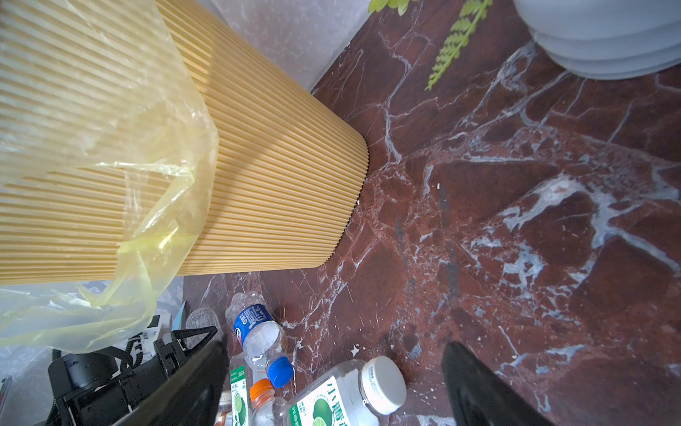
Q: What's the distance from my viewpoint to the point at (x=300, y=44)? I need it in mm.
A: ~409 mm
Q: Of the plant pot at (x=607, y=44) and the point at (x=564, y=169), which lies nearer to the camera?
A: The plant pot at (x=607, y=44)
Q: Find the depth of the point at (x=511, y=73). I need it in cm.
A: ~20.9 cm
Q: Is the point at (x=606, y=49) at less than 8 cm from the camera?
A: No
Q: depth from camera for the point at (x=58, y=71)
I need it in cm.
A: ~11.7 cm
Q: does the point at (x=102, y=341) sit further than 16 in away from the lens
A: No
